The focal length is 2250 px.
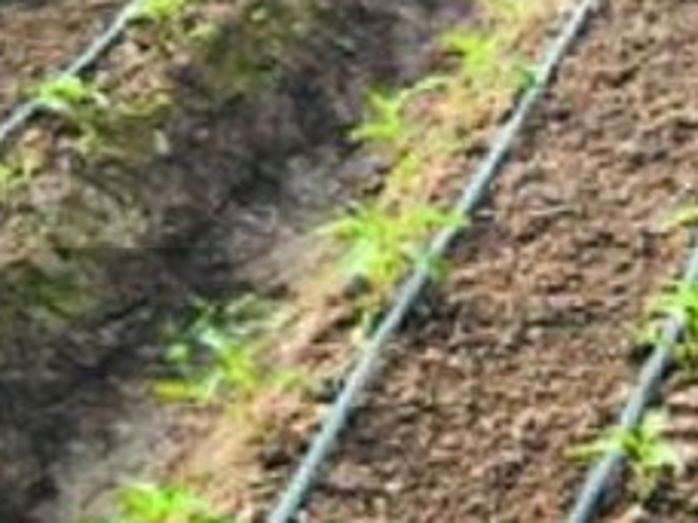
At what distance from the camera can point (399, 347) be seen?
6245 mm

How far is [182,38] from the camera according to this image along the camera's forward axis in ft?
26.7

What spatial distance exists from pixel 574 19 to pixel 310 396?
2485mm

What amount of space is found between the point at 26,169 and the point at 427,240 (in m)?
1.42

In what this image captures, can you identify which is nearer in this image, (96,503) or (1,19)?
(96,503)

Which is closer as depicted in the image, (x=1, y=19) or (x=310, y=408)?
(x=310, y=408)

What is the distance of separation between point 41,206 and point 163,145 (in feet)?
1.95

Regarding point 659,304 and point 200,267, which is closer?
point 659,304

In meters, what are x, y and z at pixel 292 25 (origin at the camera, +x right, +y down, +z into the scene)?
(-0.21, -0.87, 8.42)

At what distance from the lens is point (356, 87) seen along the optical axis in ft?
27.6

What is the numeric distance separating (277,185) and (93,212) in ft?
2.65

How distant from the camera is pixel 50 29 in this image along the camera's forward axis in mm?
8522

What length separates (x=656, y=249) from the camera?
6.64 meters

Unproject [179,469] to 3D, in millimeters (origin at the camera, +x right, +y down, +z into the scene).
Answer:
(-474, 584, 6368)

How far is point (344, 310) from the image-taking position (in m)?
6.49

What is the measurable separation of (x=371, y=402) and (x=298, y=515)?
544mm

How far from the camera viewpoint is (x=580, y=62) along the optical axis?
7811 millimetres

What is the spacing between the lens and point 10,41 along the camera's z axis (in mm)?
8439

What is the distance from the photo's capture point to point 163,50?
8078 millimetres

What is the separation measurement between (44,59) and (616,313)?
2.81m

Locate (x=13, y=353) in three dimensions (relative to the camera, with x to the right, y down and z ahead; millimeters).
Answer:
(-967, 268, 6650)
